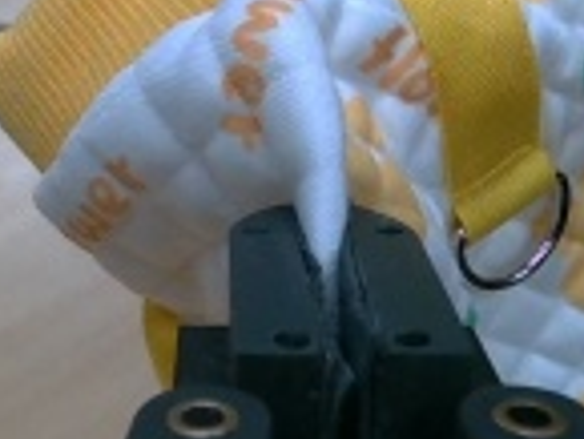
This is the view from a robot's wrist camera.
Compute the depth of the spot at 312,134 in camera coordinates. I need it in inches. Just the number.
3.8

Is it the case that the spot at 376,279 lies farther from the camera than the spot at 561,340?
No

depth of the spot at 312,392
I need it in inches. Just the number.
2.8

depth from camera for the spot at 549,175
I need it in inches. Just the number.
5.5

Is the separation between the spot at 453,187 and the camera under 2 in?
No

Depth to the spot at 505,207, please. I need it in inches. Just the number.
5.3

